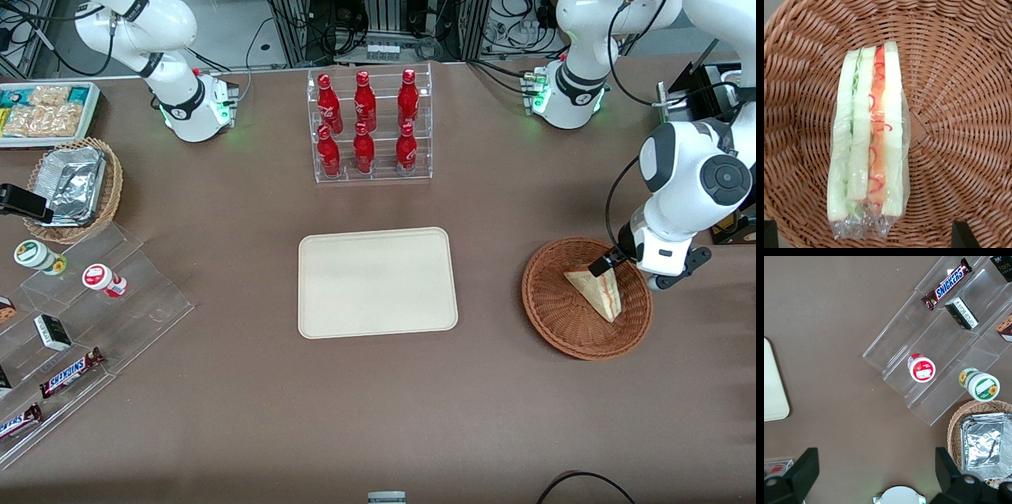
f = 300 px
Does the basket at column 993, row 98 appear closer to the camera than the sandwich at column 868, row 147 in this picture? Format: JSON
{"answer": false}
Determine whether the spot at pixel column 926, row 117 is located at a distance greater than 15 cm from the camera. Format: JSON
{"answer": true}
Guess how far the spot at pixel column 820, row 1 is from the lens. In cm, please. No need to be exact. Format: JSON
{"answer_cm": 23}
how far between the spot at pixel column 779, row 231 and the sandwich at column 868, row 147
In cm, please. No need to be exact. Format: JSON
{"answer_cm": 13}
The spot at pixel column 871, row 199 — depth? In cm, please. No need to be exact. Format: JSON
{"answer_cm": 18}
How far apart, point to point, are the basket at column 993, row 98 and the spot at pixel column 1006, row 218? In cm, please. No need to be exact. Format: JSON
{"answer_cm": 11}
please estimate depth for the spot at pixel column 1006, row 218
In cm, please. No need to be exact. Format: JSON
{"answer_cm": 27}
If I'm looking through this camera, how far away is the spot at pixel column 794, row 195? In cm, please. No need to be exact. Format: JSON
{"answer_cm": 28}
